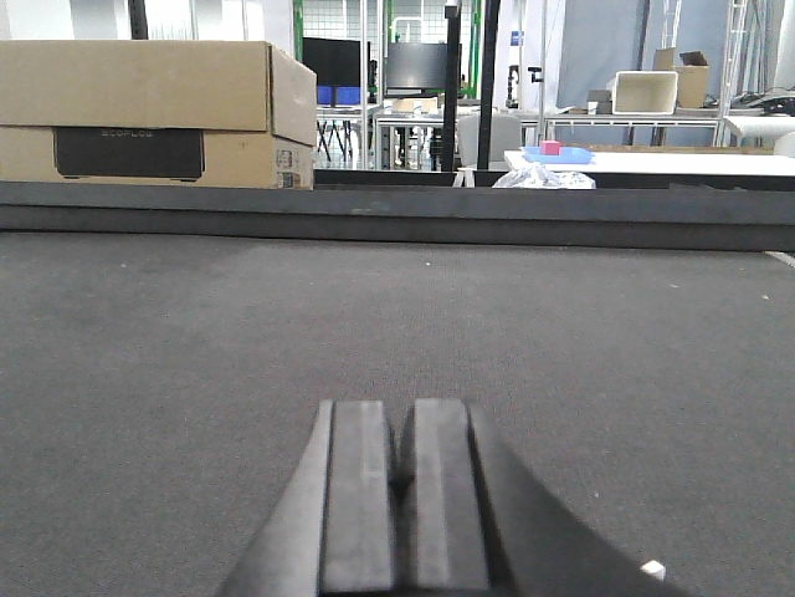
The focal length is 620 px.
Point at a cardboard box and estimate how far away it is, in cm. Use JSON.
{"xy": [133, 112], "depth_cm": 93.7}
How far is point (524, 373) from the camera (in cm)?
52.0
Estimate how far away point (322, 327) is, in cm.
61.4
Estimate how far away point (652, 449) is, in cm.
41.6
